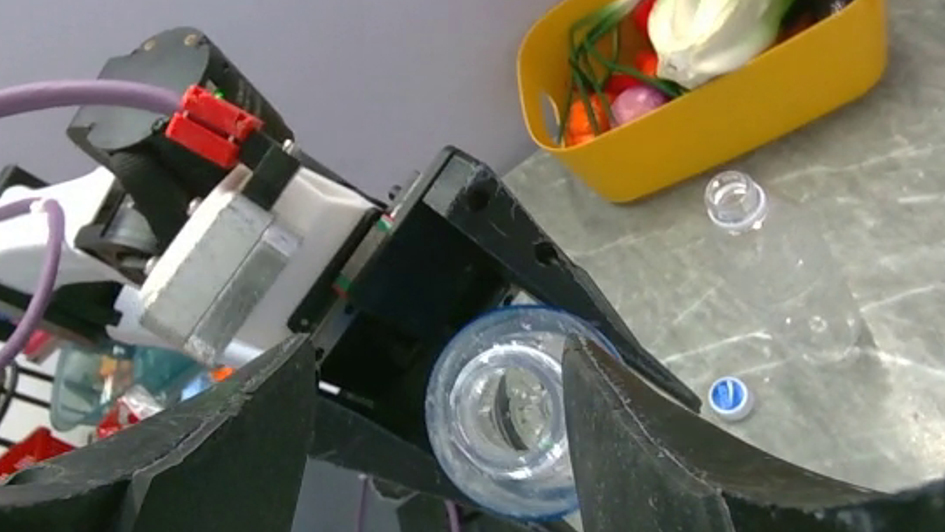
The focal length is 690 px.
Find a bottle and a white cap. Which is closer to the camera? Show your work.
Bottle: at (496, 388), depth ~ 19.3 cm
White cap: at (729, 396), depth ~ 52.2 cm
Compare the depths: 19.3 < 52.2
Closer: bottle
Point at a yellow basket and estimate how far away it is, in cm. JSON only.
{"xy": [834, 61], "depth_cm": 53.9}
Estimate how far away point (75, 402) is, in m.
1.076
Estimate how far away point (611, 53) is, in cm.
71.9
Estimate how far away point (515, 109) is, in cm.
80.2
